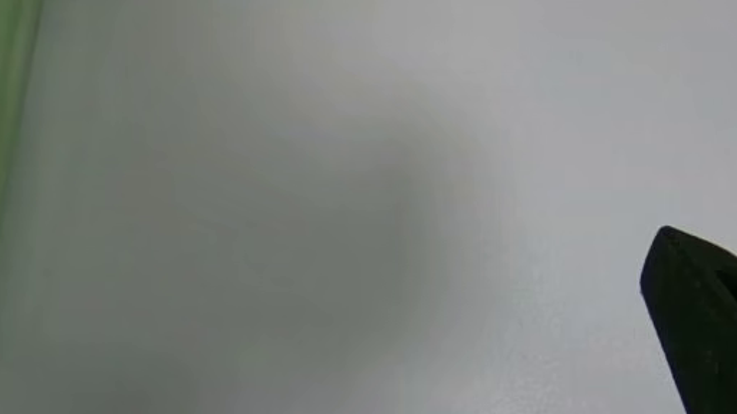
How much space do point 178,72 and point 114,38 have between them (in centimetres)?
1.8

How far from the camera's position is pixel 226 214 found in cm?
21.9

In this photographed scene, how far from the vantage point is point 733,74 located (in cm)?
23.5

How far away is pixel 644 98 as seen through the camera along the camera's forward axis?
0.232 meters

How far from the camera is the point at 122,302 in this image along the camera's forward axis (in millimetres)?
214

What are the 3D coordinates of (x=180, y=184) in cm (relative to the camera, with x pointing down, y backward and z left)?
(-0.5, -21.9, 4.5)

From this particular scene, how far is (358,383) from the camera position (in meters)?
0.217

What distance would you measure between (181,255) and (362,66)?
6.1cm

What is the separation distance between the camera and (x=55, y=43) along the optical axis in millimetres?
220

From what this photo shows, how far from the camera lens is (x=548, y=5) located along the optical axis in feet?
0.764

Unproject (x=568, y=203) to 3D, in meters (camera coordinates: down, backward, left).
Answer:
(0.000, -0.227, -0.045)

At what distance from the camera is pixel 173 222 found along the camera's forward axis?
217 millimetres

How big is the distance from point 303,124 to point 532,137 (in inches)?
2.08

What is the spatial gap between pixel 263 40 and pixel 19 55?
0.058 meters

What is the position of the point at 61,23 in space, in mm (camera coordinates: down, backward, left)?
(-44, -221, 74)

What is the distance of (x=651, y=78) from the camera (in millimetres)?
233

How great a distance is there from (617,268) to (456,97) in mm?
54
